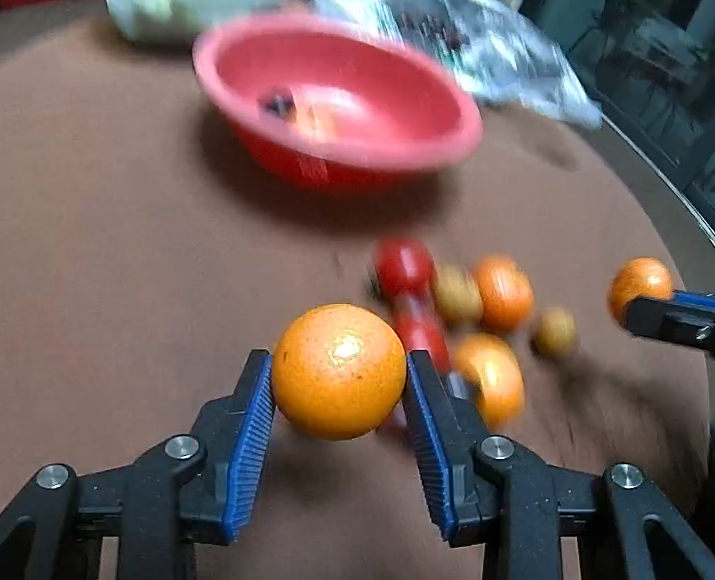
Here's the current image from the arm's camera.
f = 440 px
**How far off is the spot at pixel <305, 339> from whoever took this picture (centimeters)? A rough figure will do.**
11 cm

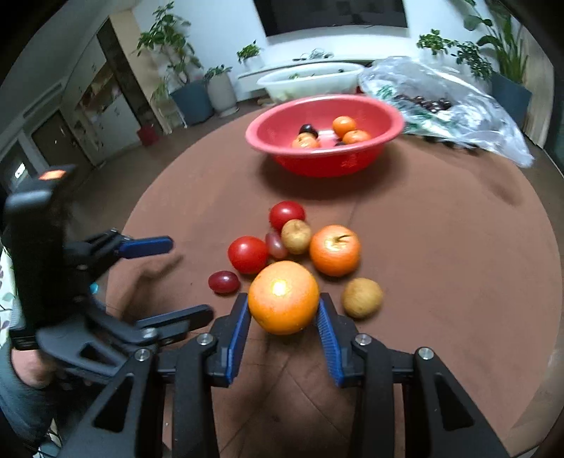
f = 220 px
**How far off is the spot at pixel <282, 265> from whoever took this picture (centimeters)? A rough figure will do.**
12 cm

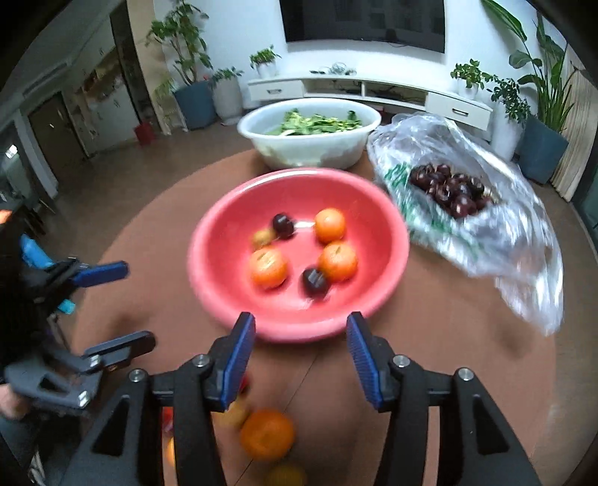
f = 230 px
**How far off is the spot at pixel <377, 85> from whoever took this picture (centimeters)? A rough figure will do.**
139 cm

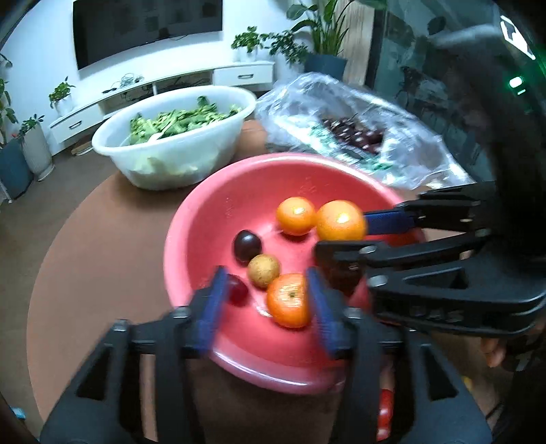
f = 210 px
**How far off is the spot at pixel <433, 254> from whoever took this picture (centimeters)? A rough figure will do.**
7 cm

